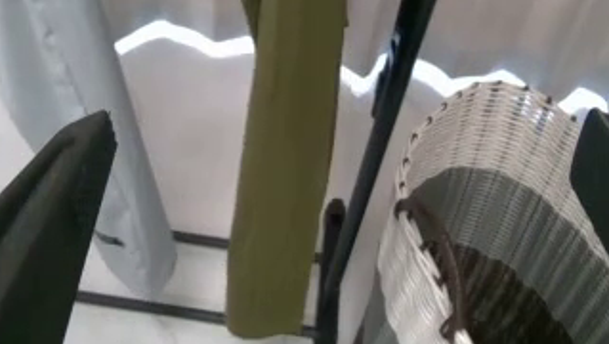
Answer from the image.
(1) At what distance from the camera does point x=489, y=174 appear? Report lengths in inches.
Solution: 36.6
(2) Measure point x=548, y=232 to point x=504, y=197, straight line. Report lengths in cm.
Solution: 8.0
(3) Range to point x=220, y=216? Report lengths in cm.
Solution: 115.8
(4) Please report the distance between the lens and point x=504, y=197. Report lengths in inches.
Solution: 37.1
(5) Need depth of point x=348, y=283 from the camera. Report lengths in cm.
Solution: 109.8
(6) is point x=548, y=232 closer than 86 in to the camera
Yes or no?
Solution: yes
